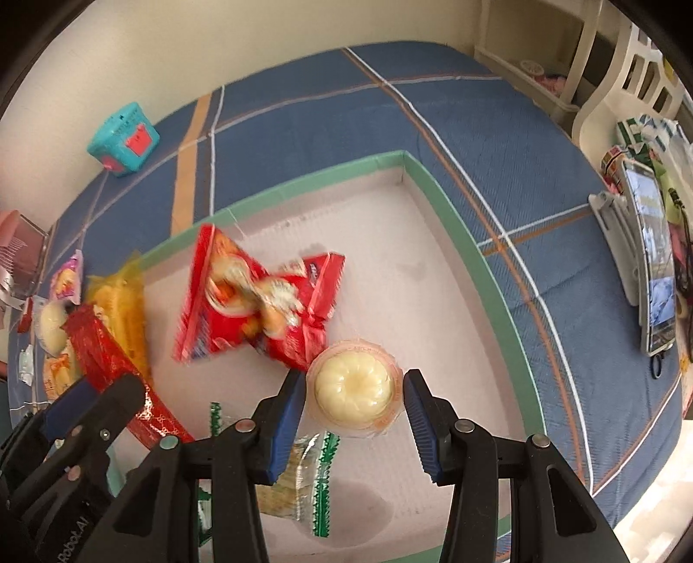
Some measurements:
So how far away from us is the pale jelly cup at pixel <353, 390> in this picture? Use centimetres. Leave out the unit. 10.8
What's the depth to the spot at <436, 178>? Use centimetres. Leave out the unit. 17.5
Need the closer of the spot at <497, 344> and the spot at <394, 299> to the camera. spot at <497, 344>
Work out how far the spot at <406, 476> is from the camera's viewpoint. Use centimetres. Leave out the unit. 12.4
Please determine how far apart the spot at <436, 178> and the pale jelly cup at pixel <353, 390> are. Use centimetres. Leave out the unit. 15.9
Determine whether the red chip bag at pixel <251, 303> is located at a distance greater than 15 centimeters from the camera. No.
